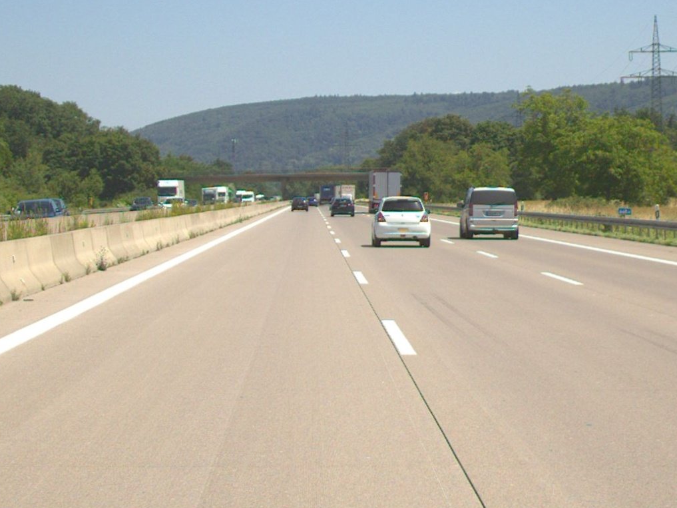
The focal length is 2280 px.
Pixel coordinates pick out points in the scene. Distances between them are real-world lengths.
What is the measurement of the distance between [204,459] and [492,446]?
190cm

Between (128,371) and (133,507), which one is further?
(128,371)

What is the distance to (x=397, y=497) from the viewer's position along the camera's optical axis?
11.6 m

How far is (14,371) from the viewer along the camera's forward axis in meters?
19.7

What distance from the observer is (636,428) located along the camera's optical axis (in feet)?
49.7

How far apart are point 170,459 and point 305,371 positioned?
262 inches

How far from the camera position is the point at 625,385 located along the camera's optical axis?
1859cm

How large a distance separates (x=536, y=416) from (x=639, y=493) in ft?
13.8

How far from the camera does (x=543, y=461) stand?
13271 mm

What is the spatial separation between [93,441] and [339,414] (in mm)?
2263

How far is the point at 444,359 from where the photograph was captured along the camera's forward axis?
69.4ft

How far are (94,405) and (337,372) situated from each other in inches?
141

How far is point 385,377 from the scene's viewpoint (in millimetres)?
19217

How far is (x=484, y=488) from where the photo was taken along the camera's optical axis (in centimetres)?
1206

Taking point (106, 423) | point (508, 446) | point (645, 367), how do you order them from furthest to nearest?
1. point (645, 367)
2. point (106, 423)
3. point (508, 446)

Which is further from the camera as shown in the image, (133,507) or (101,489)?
(101,489)

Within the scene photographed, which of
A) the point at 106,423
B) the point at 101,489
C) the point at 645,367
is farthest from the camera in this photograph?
the point at 645,367

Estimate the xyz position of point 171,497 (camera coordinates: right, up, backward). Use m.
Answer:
(-0.84, -1.22, -11.56)

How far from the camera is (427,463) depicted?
43.0ft

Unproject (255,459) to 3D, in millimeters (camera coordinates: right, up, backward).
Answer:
(-478, -1187, -13296)

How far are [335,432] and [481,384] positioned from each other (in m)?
3.76

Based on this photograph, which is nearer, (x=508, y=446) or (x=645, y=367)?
(x=508, y=446)

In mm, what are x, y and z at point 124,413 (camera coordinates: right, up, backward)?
(-1494, -1111, -16028)
